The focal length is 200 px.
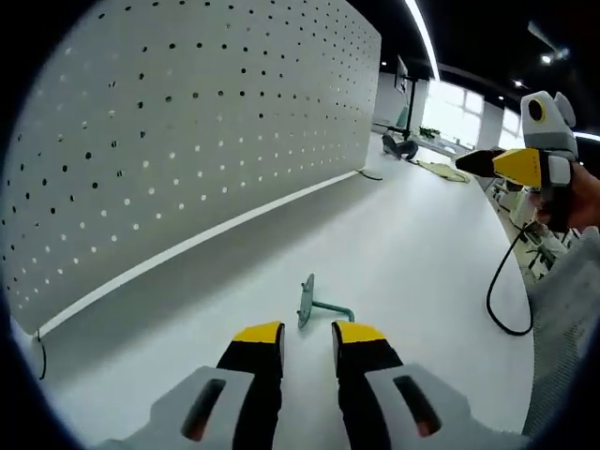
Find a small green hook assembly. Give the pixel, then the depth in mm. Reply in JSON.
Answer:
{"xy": [309, 303], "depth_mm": 139}

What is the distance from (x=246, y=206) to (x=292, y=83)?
16.6 centimetres

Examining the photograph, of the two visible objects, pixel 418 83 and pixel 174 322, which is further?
pixel 418 83

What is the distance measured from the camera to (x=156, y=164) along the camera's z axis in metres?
0.128

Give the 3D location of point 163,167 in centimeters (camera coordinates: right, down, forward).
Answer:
(-12.4, -5.5, 13.5)

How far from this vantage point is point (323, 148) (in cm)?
30.7

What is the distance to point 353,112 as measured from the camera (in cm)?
32.7

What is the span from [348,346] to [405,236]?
0.681ft

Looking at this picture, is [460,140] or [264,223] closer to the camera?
[264,223]

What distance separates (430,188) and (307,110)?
39.5cm

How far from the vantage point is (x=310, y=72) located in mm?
205

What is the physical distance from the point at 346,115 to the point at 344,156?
8.4 cm

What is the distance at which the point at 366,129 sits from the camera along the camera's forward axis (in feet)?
1.298

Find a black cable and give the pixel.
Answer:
[487,298]

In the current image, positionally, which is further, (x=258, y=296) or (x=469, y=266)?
(x=469, y=266)

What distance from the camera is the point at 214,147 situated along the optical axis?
0.168m

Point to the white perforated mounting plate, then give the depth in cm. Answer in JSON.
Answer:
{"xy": [187, 132], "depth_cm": 13.9}

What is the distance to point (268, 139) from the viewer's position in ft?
0.706

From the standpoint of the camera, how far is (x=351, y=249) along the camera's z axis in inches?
8.42

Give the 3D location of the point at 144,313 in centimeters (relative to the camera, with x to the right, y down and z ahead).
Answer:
(-13.6, 7.1, 11.6)
